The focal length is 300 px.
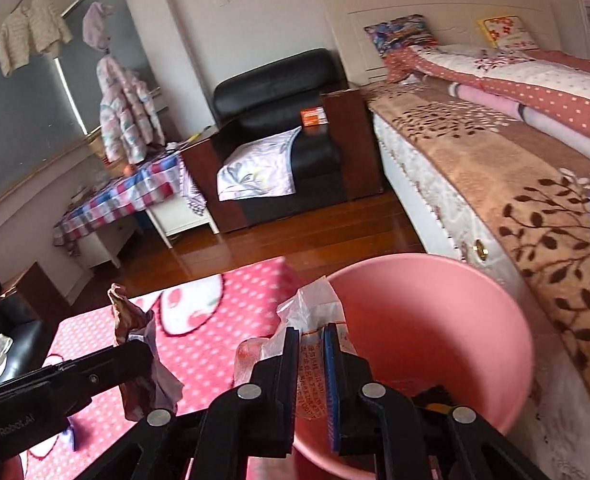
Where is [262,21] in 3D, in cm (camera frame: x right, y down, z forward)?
(-23.2, -145.2, 155.7)

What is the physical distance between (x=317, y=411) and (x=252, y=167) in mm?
1339

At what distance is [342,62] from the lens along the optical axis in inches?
64.07

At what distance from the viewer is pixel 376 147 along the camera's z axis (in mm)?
1315

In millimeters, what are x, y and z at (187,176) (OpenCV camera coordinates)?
(-553, -332, 1433)

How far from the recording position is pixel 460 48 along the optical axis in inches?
46.00

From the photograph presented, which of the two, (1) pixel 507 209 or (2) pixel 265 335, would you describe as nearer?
(2) pixel 265 335

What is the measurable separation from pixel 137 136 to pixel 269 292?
5.674ft

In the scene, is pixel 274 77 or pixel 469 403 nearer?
pixel 469 403

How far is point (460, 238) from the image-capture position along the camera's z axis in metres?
0.534

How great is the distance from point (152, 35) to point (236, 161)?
4.159 feet

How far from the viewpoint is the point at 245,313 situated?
345 millimetres

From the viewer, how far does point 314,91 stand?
1.600 m

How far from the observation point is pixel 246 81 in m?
1.675

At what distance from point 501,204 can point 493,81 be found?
476mm

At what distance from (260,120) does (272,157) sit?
1.531 ft

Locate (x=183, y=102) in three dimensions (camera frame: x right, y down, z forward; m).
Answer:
(-0.788, -0.966, 1.810)

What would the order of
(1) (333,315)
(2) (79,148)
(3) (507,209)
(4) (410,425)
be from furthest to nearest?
(2) (79,148), (3) (507,209), (1) (333,315), (4) (410,425)

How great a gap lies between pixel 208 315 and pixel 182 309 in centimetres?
5.2

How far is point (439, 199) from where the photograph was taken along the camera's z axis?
2.024 ft

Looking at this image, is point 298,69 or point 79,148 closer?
point 298,69

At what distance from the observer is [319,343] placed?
116mm

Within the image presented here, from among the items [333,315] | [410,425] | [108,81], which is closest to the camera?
[410,425]
